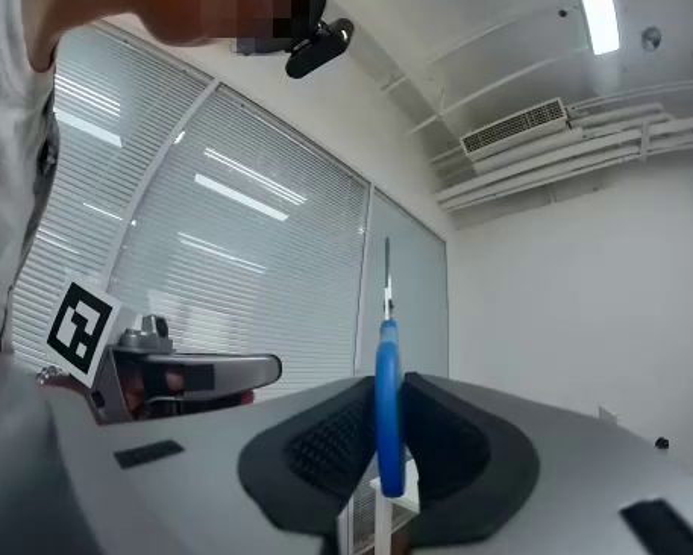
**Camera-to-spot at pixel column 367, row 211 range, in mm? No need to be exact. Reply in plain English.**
It's 1425 mm away.

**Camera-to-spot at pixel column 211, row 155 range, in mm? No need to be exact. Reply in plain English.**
It's 883 mm away.

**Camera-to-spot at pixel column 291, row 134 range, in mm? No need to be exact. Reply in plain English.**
It's 1149 mm away.

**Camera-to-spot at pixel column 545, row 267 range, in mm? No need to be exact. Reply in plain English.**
It's 1527 mm away.

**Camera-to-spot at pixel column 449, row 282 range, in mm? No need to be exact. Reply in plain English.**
It's 2023 mm away.

